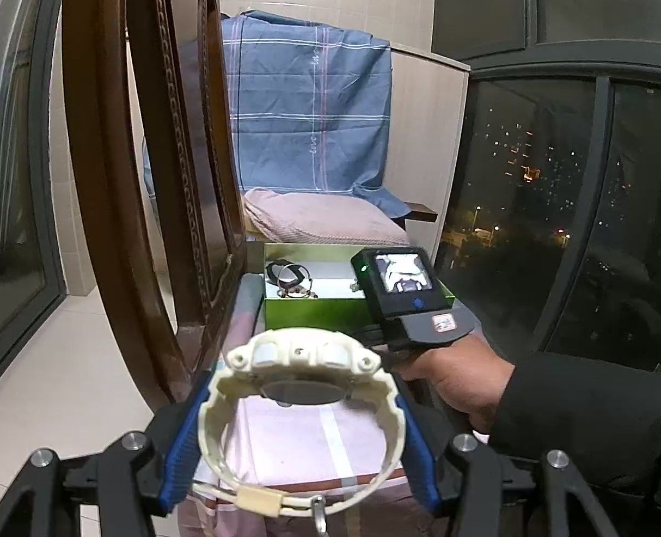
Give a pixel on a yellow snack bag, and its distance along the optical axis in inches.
Not in frame
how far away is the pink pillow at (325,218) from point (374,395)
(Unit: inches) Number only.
26.2
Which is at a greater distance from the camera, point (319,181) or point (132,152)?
point (319,181)
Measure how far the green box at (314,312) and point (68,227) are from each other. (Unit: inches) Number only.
46.6
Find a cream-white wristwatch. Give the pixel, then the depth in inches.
(299,375), 3.6 inches
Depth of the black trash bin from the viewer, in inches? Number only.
Not in view
